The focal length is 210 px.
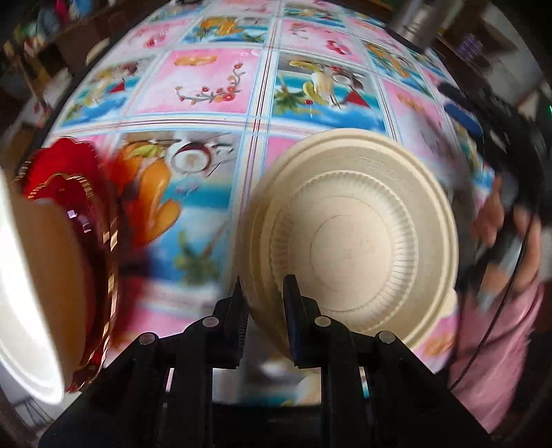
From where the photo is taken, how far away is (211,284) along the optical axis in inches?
5.36

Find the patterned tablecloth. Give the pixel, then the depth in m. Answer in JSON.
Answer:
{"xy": [207, 86], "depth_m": 0.180}

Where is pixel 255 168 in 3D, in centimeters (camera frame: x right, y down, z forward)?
(-0.8, -4.4, 15.9)

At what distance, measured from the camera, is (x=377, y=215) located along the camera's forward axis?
0.454 ft

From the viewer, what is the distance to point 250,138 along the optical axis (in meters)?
0.166

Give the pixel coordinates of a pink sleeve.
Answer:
[499,347]

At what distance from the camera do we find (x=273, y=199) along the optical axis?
121 mm

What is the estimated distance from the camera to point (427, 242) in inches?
4.68

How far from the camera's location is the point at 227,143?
163mm

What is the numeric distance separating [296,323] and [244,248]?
48 mm

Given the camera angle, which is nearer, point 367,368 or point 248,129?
point 367,368

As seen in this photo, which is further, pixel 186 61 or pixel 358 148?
pixel 186 61

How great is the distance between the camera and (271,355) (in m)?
0.125

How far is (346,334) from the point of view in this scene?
6.7 centimetres

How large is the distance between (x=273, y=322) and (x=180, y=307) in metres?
0.069

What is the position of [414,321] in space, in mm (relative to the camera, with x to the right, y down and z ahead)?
(100, 64, 106)

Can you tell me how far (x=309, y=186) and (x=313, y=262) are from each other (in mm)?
50

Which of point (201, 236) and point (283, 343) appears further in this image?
point (201, 236)

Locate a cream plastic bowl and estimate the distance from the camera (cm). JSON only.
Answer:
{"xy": [348, 241], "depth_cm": 14.1}

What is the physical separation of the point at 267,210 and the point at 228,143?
0.080 m
